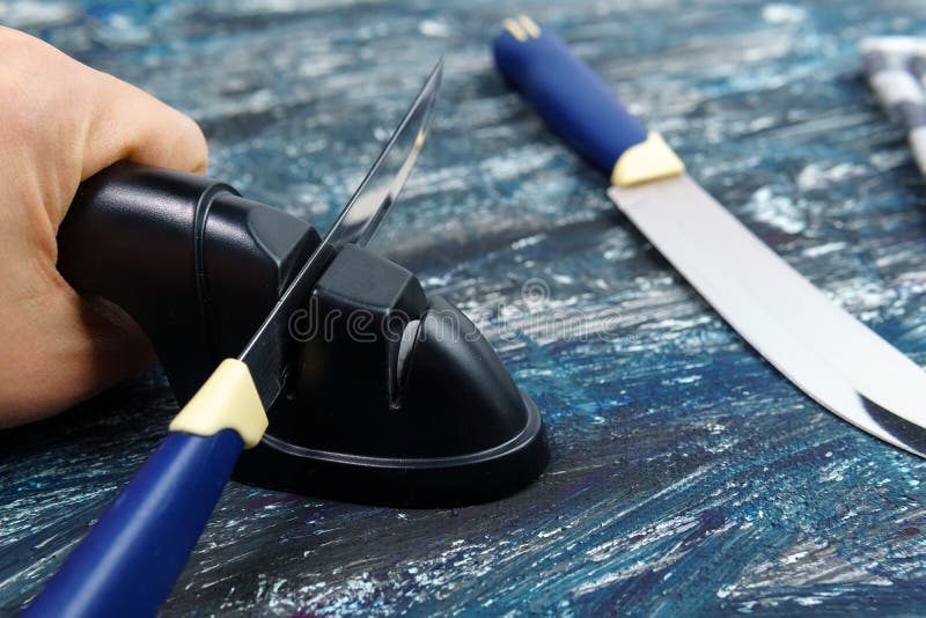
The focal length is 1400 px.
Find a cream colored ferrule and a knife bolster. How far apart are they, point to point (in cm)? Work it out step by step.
Cream colored ferrule: pixel (225, 405), depth ~ 30.0 cm
Knife bolster: pixel (646, 162), depth ~ 47.5 cm
Difference across the image ~ 13.3 cm
Depth difference = 47.5 - 30.0 = 17.5 cm
Straight-line distance = sqrt(difference across the image**2 + depth difference**2) = sqrt(13.3**2 + 17.5**2) = 22.0 cm
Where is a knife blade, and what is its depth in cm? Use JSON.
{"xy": [339, 234], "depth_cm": 35.5}
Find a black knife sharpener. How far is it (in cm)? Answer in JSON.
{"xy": [350, 336], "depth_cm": 32.7}
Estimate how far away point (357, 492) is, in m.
0.346
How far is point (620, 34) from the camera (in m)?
0.600
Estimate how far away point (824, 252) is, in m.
0.444
